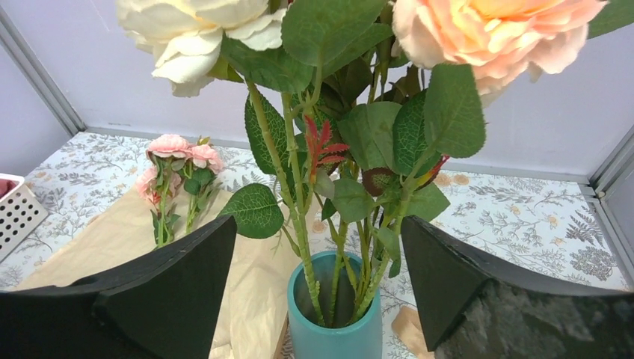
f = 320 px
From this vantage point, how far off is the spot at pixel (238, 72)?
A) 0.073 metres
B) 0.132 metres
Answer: B
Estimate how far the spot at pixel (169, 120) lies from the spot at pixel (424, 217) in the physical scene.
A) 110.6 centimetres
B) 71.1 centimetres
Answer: B
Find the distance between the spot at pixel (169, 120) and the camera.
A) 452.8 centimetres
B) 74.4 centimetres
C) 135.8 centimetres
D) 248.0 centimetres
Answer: B
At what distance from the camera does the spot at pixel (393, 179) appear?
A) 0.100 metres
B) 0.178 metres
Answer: B
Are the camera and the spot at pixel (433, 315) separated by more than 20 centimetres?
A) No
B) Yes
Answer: A
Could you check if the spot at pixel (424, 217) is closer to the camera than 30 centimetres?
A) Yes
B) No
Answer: A
